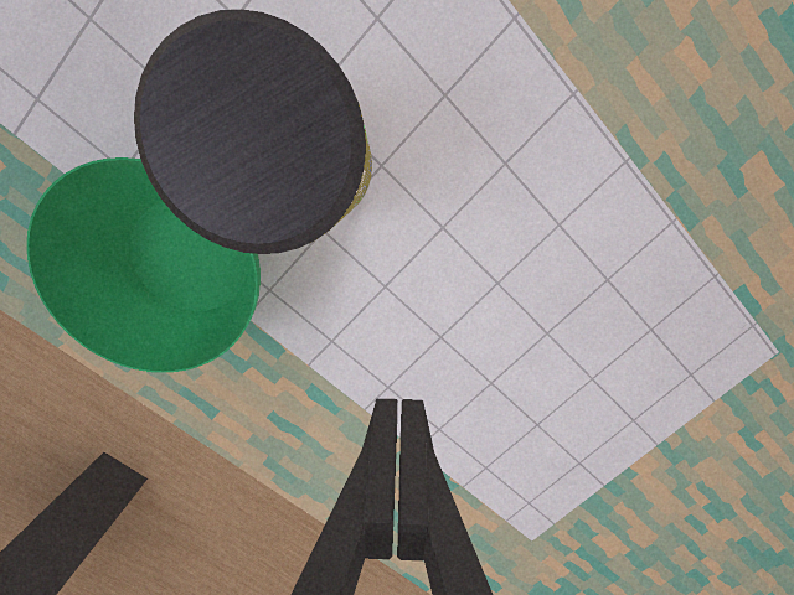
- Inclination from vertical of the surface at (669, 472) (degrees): 90°
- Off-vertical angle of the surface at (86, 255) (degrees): 25°
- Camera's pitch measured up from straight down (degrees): 17°
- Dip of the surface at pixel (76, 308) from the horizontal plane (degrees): 75°
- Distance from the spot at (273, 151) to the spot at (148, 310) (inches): 6.8 inches
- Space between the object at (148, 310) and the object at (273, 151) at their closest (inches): 0.3 inches
